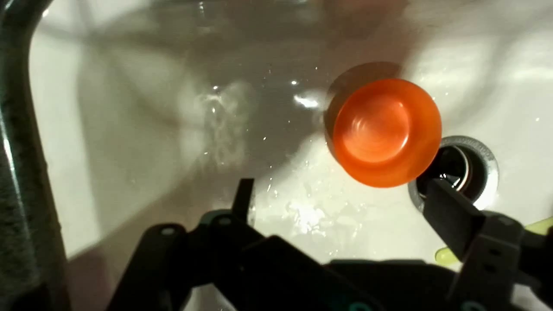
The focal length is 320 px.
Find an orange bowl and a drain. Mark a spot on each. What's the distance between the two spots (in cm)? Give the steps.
Orange bowl: at (386, 131), depth ≈ 38.1 cm
Drain: at (486, 172), depth ≈ 38.5 cm
Difference across the image ≈ 13.2 cm
Depth difference = 38.5 − 38.1 = 0.4 cm
Straight-line distance = √(difference across the image² + depth difference²) = √(13.2² + 0.4²) = 13.2 cm
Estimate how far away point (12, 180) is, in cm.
19.4
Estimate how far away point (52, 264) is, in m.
0.215
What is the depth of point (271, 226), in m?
0.416
